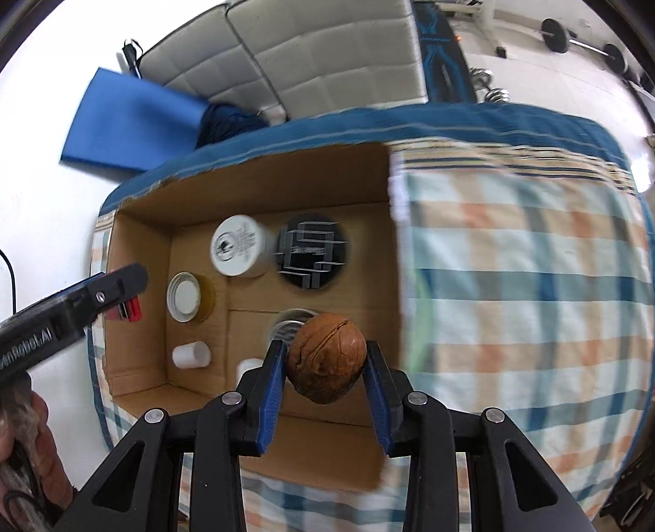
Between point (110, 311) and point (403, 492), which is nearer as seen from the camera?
point (110, 311)

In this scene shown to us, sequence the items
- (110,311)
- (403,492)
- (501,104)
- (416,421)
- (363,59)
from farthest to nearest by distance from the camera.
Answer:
(363,59) → (501,104) → (403,492) → (110,311) → (416,421)

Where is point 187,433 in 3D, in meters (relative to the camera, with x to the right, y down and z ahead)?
(-0.041, 0.049, 0.058)

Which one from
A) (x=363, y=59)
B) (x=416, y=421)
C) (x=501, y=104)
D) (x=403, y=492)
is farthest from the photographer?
(x=363, y=59)

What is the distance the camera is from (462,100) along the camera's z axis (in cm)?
89.1

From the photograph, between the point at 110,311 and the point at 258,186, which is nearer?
the point at 110,311

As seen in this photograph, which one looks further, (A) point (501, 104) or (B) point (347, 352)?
(A) point (501, 104)

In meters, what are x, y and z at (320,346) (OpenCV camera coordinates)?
(-0.002, 0.030, 0.095)

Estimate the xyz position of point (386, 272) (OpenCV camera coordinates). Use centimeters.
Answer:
(5.9, 0.6, 25.8)

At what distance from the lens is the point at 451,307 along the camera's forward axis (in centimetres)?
23.8

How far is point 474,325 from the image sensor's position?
228 millimetres

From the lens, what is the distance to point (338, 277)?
0.271 meters

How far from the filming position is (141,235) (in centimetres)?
29.7

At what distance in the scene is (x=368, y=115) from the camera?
287 mm

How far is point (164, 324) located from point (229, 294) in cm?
13.4

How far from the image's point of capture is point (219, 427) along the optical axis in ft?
0.191

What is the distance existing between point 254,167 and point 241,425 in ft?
0.650

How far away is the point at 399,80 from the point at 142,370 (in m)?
0.810

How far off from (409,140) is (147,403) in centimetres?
44.0

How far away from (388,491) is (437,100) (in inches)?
51.17

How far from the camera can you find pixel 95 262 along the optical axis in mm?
429

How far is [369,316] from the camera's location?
0.256m

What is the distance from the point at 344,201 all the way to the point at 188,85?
775mm
